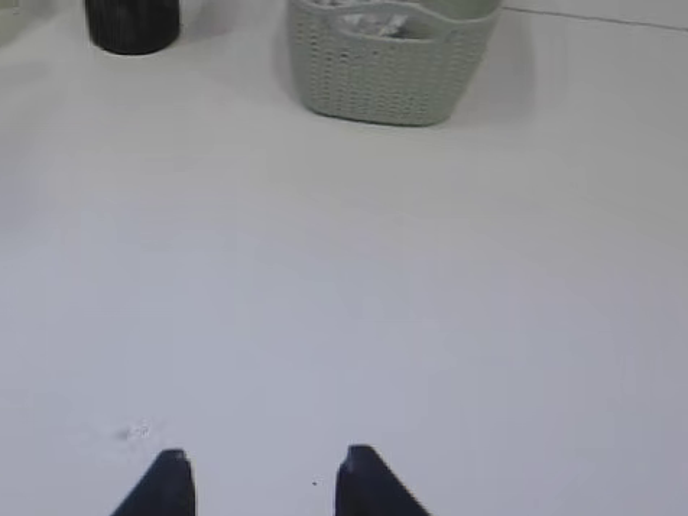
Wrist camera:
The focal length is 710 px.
> Specify the displacement of the fingertips to the basket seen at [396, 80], resolved along the gripper's left-right, up-down and forward-back axes. [inches] Answer in JSON. Positive means right and up and forward.
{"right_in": 4.1, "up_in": 0.7, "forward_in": 16.7}
